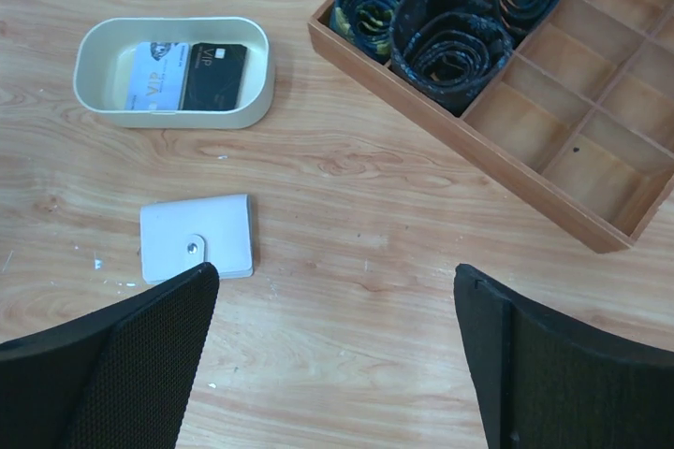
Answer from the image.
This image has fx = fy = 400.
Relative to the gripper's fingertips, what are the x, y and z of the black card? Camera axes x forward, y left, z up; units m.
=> (0.263, 0.136, 0.161)
